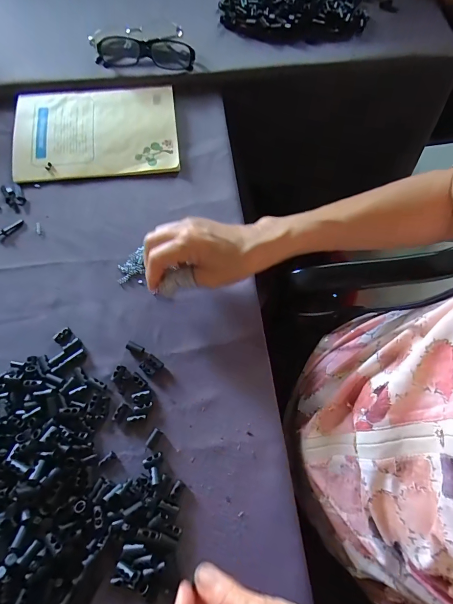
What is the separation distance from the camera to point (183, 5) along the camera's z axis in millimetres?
527

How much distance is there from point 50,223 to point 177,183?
0.538ft

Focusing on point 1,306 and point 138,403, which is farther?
point 1,306

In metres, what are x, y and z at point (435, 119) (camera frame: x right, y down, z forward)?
(0.378, -0.330, 0.613)

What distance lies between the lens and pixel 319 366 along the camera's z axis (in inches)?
15.71

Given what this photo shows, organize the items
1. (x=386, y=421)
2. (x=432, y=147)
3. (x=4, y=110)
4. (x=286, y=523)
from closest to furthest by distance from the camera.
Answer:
(x=386, y=421)
(x=286, y=523)
(x=4, y=110)
(x=432, y=147)

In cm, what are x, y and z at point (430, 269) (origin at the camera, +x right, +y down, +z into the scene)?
(24.8, -4.0, 41.3)

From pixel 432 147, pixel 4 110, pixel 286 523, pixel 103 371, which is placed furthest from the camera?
pixel 432 147

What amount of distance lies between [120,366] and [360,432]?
0.756 ft

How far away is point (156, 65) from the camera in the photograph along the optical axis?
18.71 inches

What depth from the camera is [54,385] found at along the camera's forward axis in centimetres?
33.5

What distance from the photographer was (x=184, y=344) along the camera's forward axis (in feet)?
1.177

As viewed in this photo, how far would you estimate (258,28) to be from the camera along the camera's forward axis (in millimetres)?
509

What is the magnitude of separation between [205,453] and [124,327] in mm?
153

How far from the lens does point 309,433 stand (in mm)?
337

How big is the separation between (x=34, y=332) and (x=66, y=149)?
0.797 ft

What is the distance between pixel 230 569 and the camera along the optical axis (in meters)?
0.280

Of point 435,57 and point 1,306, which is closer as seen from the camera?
point 1,306

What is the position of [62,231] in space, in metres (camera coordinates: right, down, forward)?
(-0.198, -0.085, 0.411)

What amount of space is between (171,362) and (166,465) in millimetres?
96

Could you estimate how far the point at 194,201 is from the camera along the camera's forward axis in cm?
42.9

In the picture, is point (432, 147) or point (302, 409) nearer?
point (302, 409)

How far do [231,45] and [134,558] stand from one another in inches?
25.82
